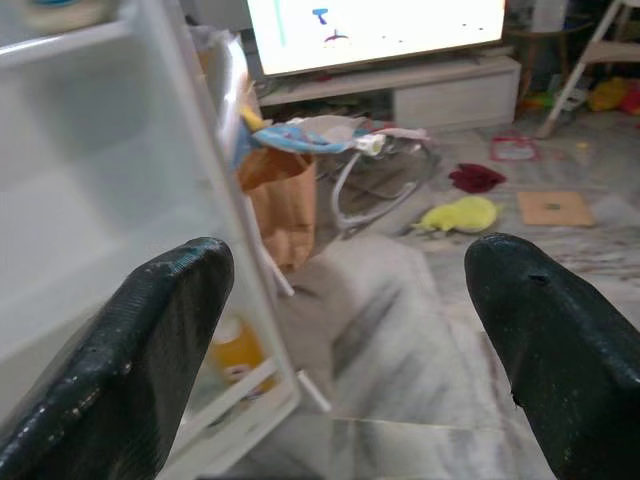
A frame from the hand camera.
Which of the spot at pixel [397, 394] and the small orange bottle at [235, 350] is at the front, depth-wise?

The small orange bottle at [235, 350]

Which of the spot at pixel [517, 437] and the spot at pixel [196, 355] is at the front, depth-wise?

The spot at pixel [196, 355]

Which of the spot at pixel [87, 119] and the spot at pixel [54, 54] is at the front, depth-wise?

The spot at pixel [54, 54]

Which of the spot at pixel [444, 278] and the spot at pixel [140, 273] is at the front, depth-wise?

The spot at pixel [140, 273]

